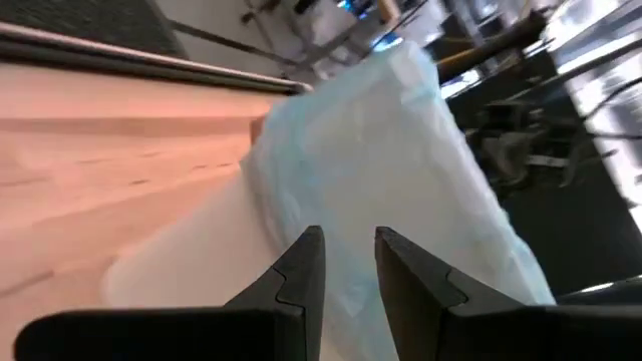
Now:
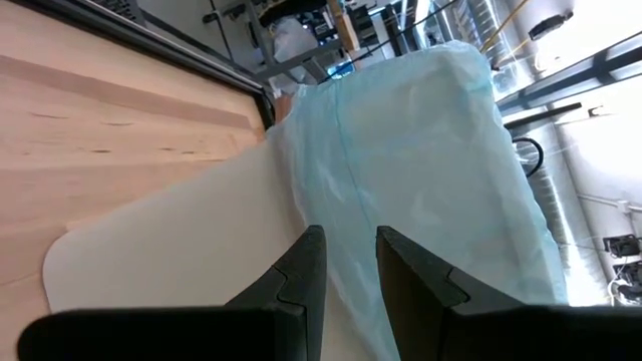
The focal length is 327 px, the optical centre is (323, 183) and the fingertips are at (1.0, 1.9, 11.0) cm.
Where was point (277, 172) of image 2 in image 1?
[253, 199]
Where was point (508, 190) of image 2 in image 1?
[469, 205]
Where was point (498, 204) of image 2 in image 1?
[463, 218]
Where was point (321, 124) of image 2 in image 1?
[283, 148]
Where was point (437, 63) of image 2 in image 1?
[384, 71]
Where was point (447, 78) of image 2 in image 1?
[392, 87]
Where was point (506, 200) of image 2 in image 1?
[471, 215]
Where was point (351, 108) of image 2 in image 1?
[308, 129]
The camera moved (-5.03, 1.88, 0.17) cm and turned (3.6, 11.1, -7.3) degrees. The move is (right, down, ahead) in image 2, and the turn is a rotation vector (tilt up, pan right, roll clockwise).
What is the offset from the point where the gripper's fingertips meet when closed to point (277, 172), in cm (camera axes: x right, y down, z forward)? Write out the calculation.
In image 1: (253, 199)
Lens distortion: small
Corrected for the turn = (253, 199) rotated by (-3.6, -11.1, 7.3) degrees = (180, 207)
Parallax in x = 180 - 277 = -97 px
Pixels from centre = 180 - 323 = -143 px
Depth = (focal length * move right - pixels from centre * move ahead) / parallax = (327 * (-5.03) - (-143) * 0.17) / (-97) = (-1644.81 - (-24.31)) / (-97) = -1620.5 / (-97) = 16.7 cm
Right of the camera = (x - centre x) * depth / focal length = (277 - 323) * 16.7 / 327 = -2.3 cm
Down from the camera = (y - centre y) * depth / focal length = (172 - 183) * 16.7 / 327 = -0.6 cm
Offset = (right, down, depth) - fingertips = (-2.3, -0.6, 16.7) - (1.0, 1.9, 11.0) = (-3.3, -2.5, 5.7) cm
Between the fingers? no
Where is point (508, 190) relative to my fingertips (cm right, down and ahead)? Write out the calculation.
In image 1: (469, 205)
Lens distortion: small
Corrected for the turn = (469, 205) rotated by (-3.6, -11.1, 7.3) degrees = (394, 237)
Parallax in x = 394 - 508 = -114 px
Pixels from centre = 394 - 323 = 71 px
Depth = (focal length * move right - pixels from centre * move ahead) / parallax = (327 * (-5.03) - 71 * 0.17) / (-114) = (-1644.81 - 12.07) / (-114) = -1656.88 / (-114) = 14.5 cm
Right of the camera = (x - centre x) * depth / focal length = (508 - 323) * 14.5 / 327 = 8.2 cm
Down from the camera = (y - centre y) * depth / focal length = (190 - 183) * 14.5 / 327 = 0.3 cm
Offset = (right, down, depth) - fingertips = (8.2, 0.3, 14.5) - (1.0, 1.9, 11.0) = (7.2, -1.6, 3.5) cm
Between the fingers? no
